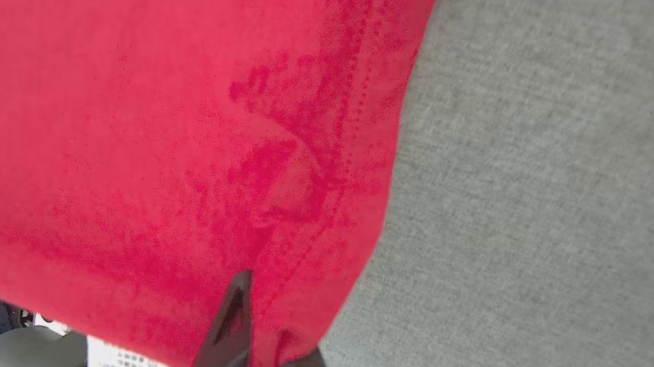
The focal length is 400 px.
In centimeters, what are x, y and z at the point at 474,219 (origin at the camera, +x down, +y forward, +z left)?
(1.0, 11.5, -3.9)

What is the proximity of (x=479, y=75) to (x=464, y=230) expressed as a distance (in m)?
0.040

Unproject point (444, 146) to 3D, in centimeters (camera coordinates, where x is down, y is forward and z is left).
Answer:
(-0.9, 11.2, -3.0)

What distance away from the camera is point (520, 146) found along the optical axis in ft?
0.360

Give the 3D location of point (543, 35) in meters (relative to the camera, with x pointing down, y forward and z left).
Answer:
(-0.034, 0.104, -0.049)

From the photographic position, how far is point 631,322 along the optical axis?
0.379 ft

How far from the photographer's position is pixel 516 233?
0.114m

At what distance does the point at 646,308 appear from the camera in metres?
0.114

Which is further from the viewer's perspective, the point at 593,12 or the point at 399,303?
the point at 399,303

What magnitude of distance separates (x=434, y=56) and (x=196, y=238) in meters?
0.080

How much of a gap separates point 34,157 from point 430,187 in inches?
4.98

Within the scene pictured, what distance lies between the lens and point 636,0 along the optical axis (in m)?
0.100

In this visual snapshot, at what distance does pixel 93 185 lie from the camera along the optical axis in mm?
120

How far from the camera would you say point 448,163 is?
0.370ft

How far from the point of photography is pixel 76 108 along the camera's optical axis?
117 millimetres

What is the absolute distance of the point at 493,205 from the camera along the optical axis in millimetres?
113

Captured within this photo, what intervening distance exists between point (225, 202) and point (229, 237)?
0.010m

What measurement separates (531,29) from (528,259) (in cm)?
5.8

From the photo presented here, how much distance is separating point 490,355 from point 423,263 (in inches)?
1.40
